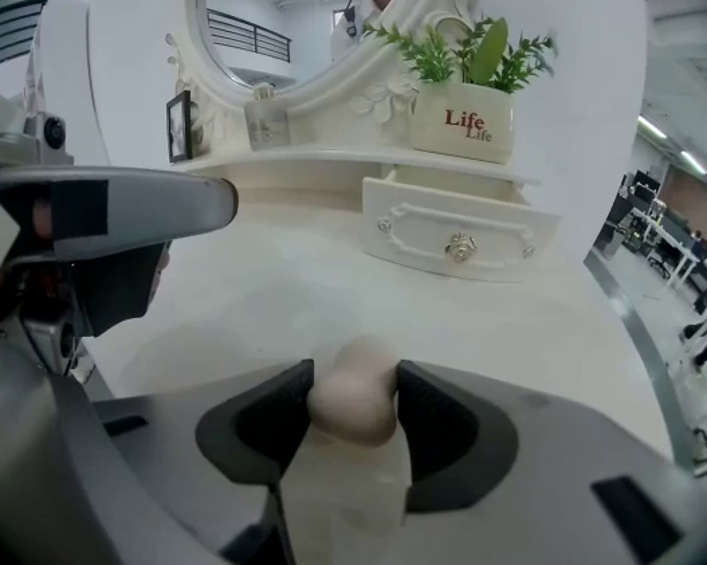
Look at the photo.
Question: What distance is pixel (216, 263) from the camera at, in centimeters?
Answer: 21 centimeters

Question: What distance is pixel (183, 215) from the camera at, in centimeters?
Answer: 6 centimeters

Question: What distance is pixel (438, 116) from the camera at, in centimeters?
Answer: 16 centimeters

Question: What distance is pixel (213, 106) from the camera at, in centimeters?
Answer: 28 centimeters

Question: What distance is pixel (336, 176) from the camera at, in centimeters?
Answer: 34 centimeters

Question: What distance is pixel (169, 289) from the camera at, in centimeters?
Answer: 18 centimeters

